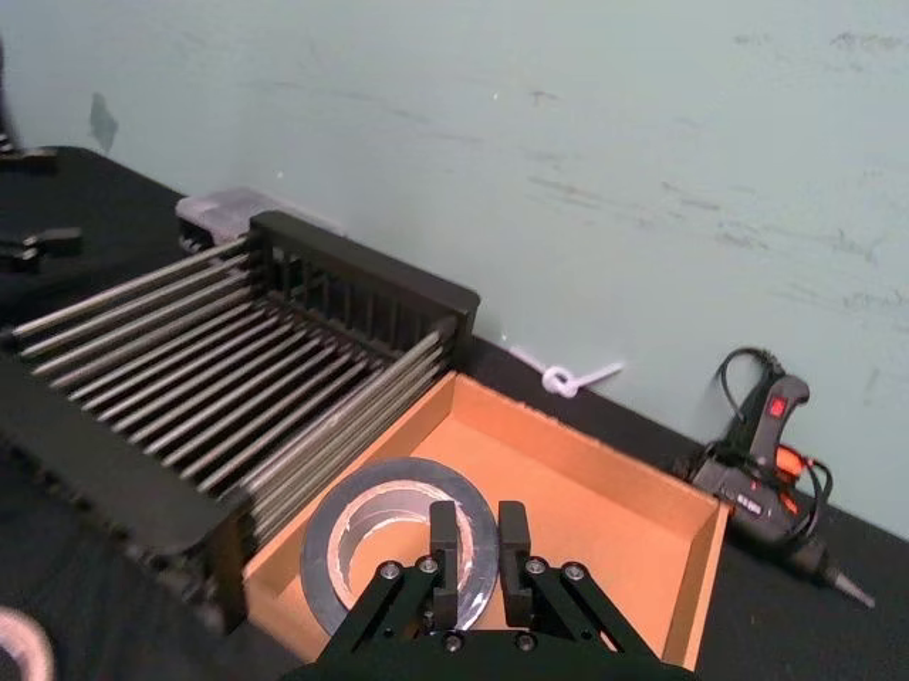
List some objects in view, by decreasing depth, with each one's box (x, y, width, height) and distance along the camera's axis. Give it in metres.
clear plastic container: [176, 187, 165, 66], 0.549 m
white plastic hook: [508, 346, 117, 53], 0.469 m
black roller conveyor: [0, 213, 479, 413], 0.391 m
orange cardboard box: [244, 373, 483, 297], 0.360 m
black heat gun: [676, 348, 199, 259], 0.353 m

